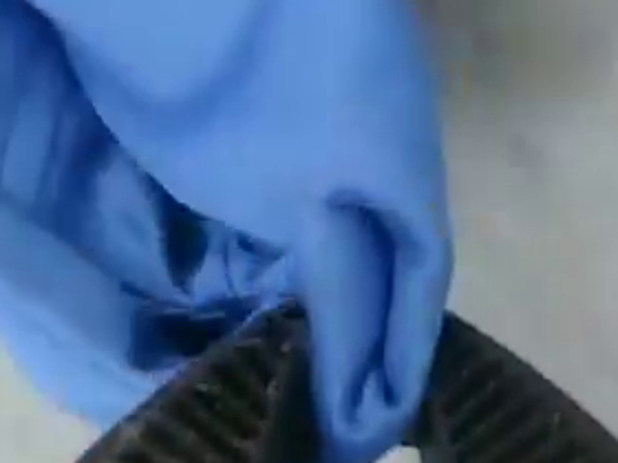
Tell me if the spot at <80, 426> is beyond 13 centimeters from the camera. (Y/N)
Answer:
Y.
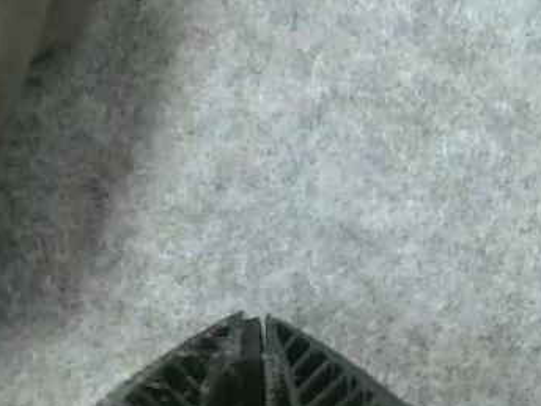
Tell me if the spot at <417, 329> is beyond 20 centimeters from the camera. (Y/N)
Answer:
N.
